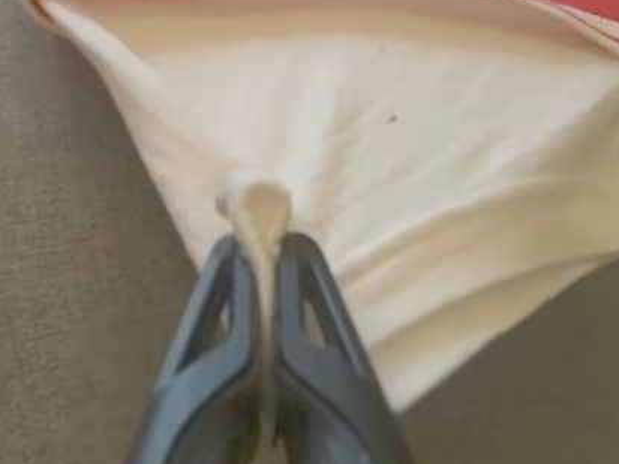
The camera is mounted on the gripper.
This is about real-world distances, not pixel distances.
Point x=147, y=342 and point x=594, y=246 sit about 9.5cm from each other.
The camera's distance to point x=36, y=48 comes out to 18.7cm.
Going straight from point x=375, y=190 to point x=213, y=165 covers 3.3cm.
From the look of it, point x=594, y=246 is 15.3cm from the camera.
